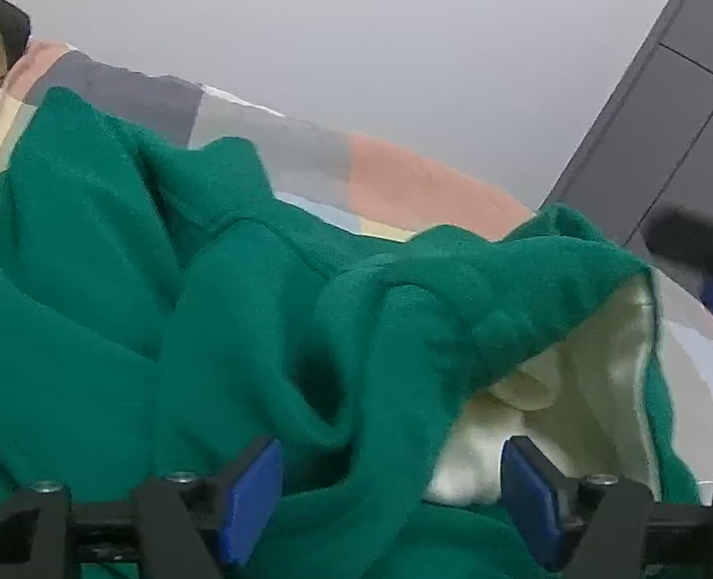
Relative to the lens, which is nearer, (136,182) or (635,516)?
(635,516)

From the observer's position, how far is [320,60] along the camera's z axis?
5.263ft

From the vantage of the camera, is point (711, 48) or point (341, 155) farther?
point (711, 48)

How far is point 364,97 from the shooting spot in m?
1.694

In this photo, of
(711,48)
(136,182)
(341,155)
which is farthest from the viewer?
(711,48)

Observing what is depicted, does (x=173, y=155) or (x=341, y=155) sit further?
(x=341, y=155)

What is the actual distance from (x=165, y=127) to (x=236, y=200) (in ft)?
0.788

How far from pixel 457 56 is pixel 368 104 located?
287mm

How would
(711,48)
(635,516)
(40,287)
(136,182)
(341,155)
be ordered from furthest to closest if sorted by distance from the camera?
(711,48) → (341,155) → (136,182) → (40,287) → (635,516)

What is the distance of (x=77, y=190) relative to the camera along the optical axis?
308mm

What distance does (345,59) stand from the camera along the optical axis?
161.5 centimetres

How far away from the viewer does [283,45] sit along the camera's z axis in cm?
156.6

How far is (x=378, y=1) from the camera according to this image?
1528 millimetres

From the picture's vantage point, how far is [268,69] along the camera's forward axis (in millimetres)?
1596

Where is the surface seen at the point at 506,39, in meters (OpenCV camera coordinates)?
(0.420, -0.724, 1.641)

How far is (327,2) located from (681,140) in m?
1.027

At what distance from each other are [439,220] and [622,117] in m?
1.413

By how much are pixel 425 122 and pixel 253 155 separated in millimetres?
1452

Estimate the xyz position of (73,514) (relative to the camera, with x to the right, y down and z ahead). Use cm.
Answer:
(-4.6, 3.6, 8.8)

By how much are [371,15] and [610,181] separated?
85.7cm

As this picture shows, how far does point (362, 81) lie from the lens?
1660 mm

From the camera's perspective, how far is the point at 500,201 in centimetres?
71.7

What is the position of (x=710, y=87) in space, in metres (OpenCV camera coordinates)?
(0.955, -0.571, 1.434)
